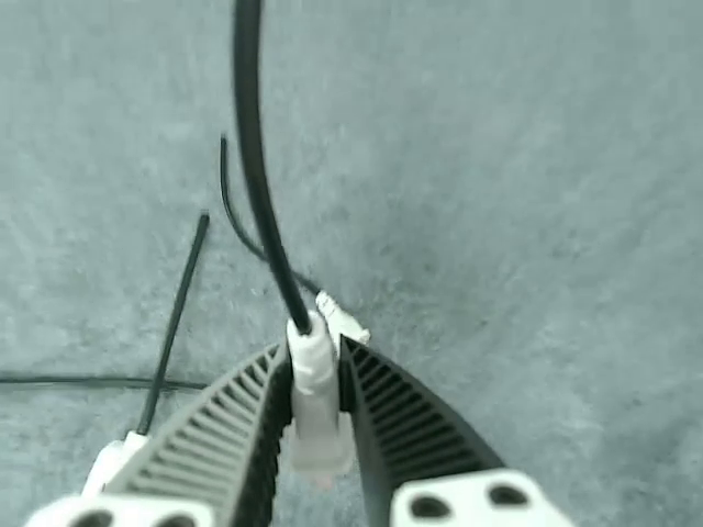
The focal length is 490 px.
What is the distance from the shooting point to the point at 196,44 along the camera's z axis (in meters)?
0.33

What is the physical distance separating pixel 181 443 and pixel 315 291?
205mm

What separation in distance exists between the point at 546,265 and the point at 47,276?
297mm

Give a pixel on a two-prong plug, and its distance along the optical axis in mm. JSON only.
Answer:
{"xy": [315, 401], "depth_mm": 122}

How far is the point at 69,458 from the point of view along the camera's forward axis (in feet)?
0.84

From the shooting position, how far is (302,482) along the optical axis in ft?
0.88

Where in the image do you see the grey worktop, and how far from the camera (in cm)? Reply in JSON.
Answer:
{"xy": [527, 165], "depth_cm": 33.6}

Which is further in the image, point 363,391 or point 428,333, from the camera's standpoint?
point 428,333

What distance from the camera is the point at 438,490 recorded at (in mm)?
74

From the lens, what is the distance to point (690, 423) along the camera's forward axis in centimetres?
30.6

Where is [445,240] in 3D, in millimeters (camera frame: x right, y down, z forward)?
(60, -15, 314)

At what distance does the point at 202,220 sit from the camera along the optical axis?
29.5 centimetres

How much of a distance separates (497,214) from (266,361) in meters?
0.24

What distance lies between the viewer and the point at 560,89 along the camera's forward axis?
35.5 centimetres

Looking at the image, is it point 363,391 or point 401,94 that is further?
point 401,94

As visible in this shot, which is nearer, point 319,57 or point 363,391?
point 363,391

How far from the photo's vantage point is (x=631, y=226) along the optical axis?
0.34 m

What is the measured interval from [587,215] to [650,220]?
0.05m

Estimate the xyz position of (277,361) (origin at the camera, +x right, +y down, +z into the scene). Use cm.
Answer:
(-1.7, 2.3, 11.7)
